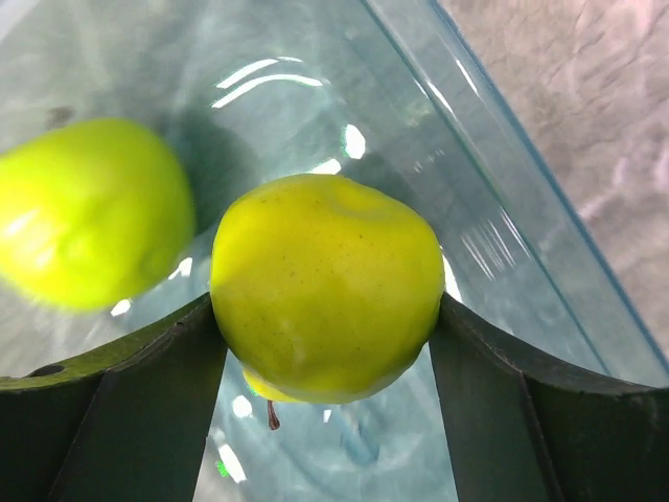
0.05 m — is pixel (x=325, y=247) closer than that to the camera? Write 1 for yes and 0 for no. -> 0
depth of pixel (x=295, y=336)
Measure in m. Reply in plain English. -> From the viewpoint of this photo, pixel (x=295, y=336) is 0.107 m away.
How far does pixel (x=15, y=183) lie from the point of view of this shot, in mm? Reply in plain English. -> The range from the camera to pixel (x=15, y=183) is 134 mm.
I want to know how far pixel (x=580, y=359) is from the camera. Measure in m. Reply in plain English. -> Along the camera's viewing axis, pixel (x=580, y=359) is 0.185 m out.
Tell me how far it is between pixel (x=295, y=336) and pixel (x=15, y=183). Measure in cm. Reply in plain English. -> From pixel (x=295, y=336) to pixel (x=15, y=183) it is 10.9 cm.
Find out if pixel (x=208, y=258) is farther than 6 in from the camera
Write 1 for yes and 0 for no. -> 1
